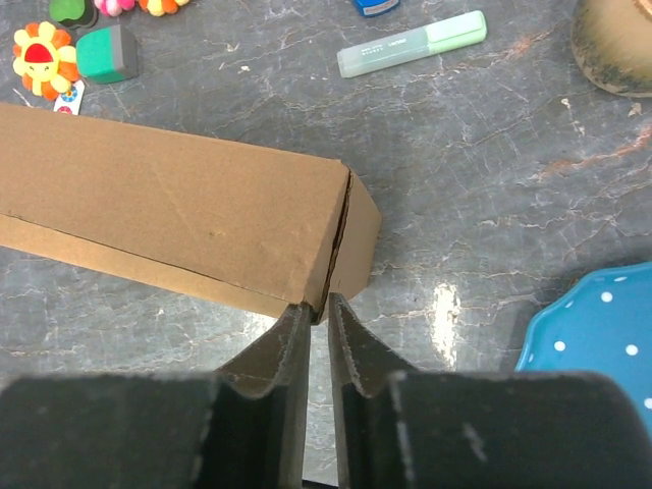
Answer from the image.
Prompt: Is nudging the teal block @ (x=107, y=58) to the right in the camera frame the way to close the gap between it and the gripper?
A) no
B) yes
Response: B)

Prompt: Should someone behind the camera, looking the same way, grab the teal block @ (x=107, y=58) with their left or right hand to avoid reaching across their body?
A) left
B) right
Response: A)

